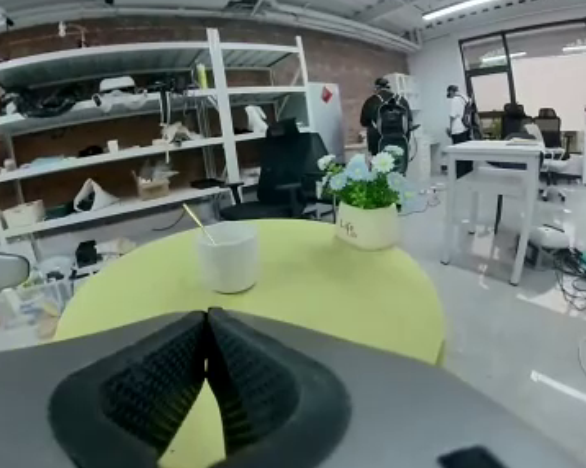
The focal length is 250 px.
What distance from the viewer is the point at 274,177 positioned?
2131 millimetres

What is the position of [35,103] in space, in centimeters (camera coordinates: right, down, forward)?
(-183.2, -91.7, 99.3)

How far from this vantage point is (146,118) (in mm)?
2058

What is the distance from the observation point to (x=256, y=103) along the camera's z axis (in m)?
2.82

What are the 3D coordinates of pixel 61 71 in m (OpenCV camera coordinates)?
(-1.889, -1.370, 1.190)

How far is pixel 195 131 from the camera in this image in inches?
97.52

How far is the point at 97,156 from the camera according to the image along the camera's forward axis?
1397 mm

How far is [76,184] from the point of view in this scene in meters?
1.79

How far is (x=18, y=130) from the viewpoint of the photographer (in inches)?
45.90

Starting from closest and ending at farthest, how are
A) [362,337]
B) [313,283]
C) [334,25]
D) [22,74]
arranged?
[362,337], [313,283], [22,74], [334,25]

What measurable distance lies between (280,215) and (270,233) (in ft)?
3.88

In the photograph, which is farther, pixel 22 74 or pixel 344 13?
pixel 344 13

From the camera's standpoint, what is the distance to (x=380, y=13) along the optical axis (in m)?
3.34

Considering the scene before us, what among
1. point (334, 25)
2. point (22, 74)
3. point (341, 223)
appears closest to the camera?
point (341, 223)

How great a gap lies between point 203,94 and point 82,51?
3.565 ft

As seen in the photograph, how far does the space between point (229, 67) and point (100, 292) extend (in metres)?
3.00

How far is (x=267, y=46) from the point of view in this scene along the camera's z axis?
214.3 centimetres

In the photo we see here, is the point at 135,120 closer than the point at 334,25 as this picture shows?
Yes

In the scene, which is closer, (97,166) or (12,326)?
(12,326)

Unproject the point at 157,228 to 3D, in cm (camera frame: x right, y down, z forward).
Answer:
(-147.9, -2.4, 249.6)

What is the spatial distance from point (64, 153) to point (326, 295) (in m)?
2.64

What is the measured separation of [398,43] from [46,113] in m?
5.99

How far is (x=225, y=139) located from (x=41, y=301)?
200.1cm
